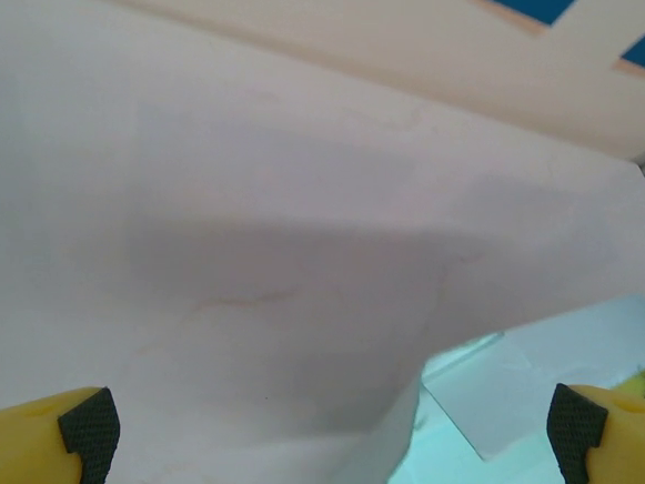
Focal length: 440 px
Query: need distance pixel 632,96 to the box near 525,381
Use centimeters.
Result: about 61 cm
Query: Range to the box near 525,381? Use centimeters.
Result: about 18 cm
Query: Judging from the image, how far is pixel 94,344 from pixel 278,391? Use centimeters.
Result: about 12 cm
Query: What distance is pixel 322,119 from the camera at? Use centimeters.
Result: about 45 cm
Query: How far from the camera would you say pixel 94,344 is? Use centimeters.
Result: about 26 cm
